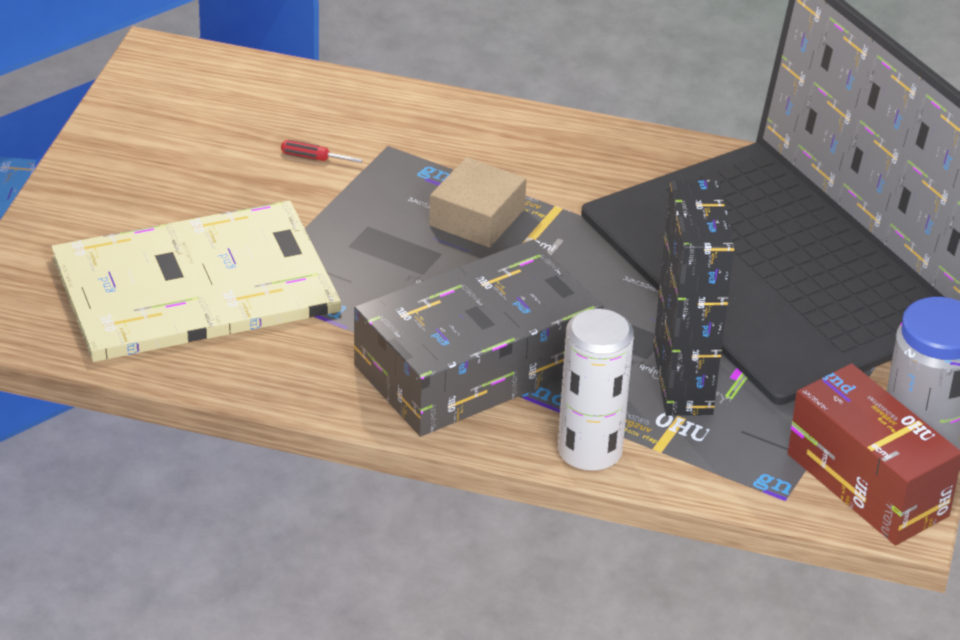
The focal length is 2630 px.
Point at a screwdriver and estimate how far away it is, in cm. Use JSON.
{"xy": [311, 151], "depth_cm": 244.0}
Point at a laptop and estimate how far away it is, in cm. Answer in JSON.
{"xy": [823, 203], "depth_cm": 240.5}
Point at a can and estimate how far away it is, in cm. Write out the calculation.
Pixel: (595, 389)
Endpoints: (562, 387), (627, 392)
Size in pixels = √((627 - 562)² + (392 - 387)²) = 65 px
Real size ≈ 5.2 cm
Distance = focal length · real size / size in pixels = 2630 · 5.2 / 65 = 210.4 cm
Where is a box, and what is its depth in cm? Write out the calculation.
Pixel: (874, 454)
Endpoints: (799, 389), (949, 516)
Size in pixels = √((949 - 799)² + (516 - 389)²) = 197 px
Real size ≈ 15.6 cm
Distance = focal length · real size / size in pixels = 2630 · 15.6 / 197 = 208.3 cm
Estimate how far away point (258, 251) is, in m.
2.323
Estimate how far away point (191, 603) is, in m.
3.185
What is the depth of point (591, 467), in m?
2.130
